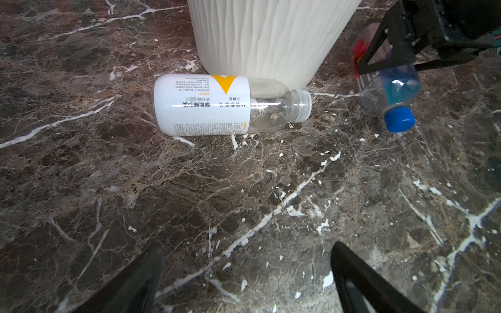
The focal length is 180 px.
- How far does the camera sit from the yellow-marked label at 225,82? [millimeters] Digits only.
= 195
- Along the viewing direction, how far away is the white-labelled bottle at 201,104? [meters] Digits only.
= 0.192
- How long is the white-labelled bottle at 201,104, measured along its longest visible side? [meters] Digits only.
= 0.185
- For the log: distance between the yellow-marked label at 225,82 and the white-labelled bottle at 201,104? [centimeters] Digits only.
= 3.6
